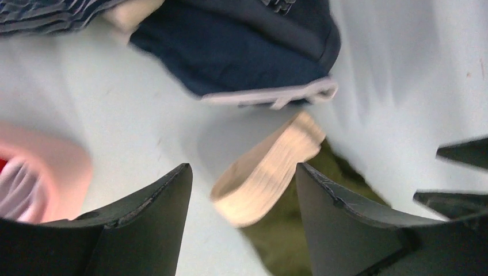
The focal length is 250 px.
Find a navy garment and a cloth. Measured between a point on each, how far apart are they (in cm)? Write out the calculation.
Navy garment: at (216, 54), depth: about 19.5 cm
Cloth: at (253, 195), depth: about 20.7 cm
Difference in the image plane: about 11.8 cm
Depth difference = 20.7 - 19.5 = 1.2 cm
Total distance = sqrt(difference in the image plane^2 + depth difference^2) = sqrt(11.8^2 + 1.2^2) = 11.9 cm
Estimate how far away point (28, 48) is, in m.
0.199
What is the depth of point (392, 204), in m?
0.288
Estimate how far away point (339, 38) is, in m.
0.230
